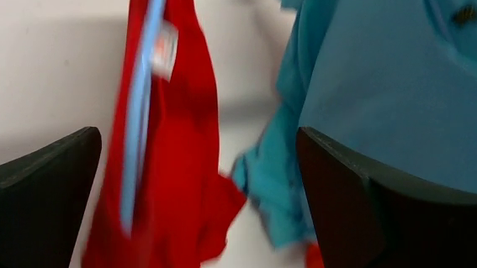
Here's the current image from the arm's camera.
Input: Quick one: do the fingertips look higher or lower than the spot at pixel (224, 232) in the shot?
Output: The fingertips are higher in the shot.
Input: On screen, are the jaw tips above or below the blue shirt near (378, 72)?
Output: In the picture, the jaw tips are below the blue shirt near (378, 72).
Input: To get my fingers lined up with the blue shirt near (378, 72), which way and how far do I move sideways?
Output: 18.0 cm right or so.
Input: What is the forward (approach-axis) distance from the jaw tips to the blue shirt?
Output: It's 15.1 cm.
